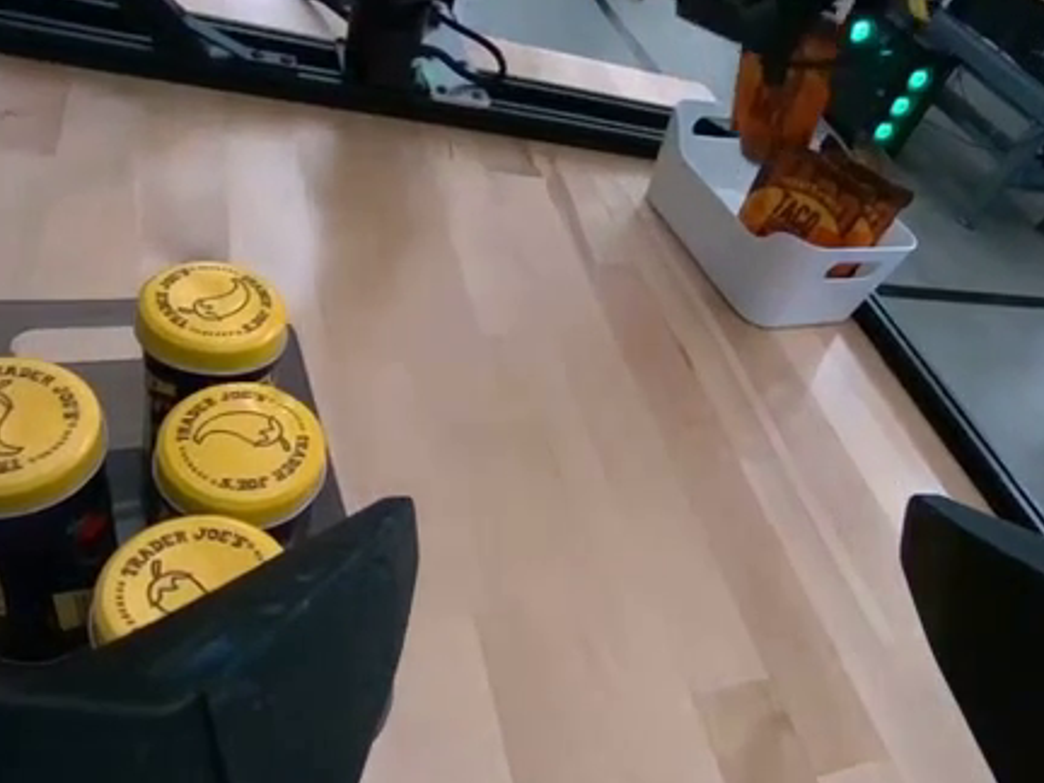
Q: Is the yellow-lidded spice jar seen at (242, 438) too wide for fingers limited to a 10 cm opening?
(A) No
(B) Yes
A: A
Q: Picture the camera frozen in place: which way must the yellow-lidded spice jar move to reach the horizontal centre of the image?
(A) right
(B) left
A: A
